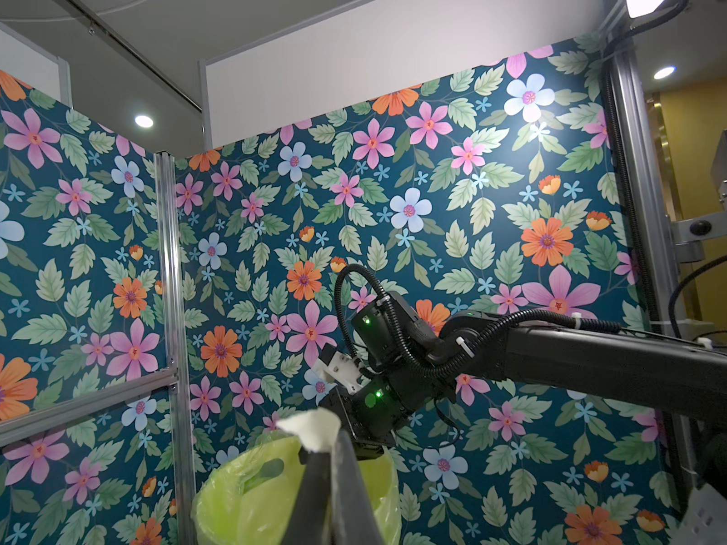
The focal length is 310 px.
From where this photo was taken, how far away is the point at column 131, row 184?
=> 27.2 inches.
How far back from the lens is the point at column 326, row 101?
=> 32.1 inches.
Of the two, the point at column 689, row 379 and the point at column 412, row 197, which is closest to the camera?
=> The point at column 689, row 379.
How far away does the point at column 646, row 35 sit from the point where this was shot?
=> 25.2 inches.
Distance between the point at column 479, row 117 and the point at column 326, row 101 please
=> 15.5 inches.
